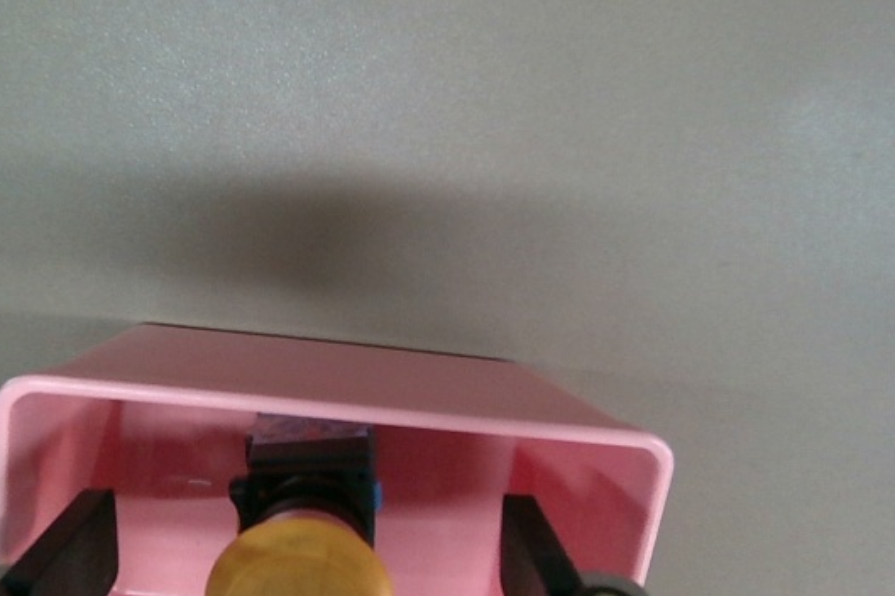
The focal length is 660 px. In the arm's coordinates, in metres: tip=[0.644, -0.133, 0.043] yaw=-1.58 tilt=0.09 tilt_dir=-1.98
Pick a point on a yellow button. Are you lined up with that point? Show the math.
Yellow button: at (298, 590)
Where the gripper would land: (314, 510)
Gap right in the image: about -0.004 m
Gap up in the image: about 0.004 m
Image right, in the arm's axes = (cos(yaw), sin(yaw)) = (cos(-1.58), sin(-1.58)) = (-0.009, -1.000)
Image up, in the arm's axes = (-sin(yaw), cos(yaw)) = (1.000, -0.009)
Move = gap right * image right + gap up * image up = -0.004 * (-0.009, -1.000) + 0.004 * (1.000, -0.009) = (0.004, 0.004) m
Goal = tip + move = (0.644, -0.133) + (0.004, 0.004) = (0.648, -0.129) m
Distance to move = sqrt(0.004^2 + 0.004^2) = 0.006 m
Lined up (within 0.02 m)? 0.006 < 0.02, so yes
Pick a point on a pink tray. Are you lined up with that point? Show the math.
Pink tray: at (144, 417)
Where the gripper would land: (314, 510)
Gap right in the image: about -0.051 m
Gap up in the image: about 0.010 m
Image right, in the arm's axes = (cos(yaw), sin(yaw)) = (cos(-1.58), sin(-1.58)) = (-0.009, -1.000)
Image up, in the arm's axes = (-sin(yaw), cos(yaw)) = (1.000, -0.009)
Move = gap right * image right + gap up * image up = -0.051 * (-0.009, -1.000) + 0.010 * (1.000, -0.009) = (0.010, 0.051) m
Goal = tip + move = (0.644, -0.133) + (0.010, 0.051) = (0.654, -0.082) m
Distance to move = sqrt(0.010^2 + 0.051^2) = 0.052 m
Lined up (within 0.02 m)? 0.052 >= 0.02, so no
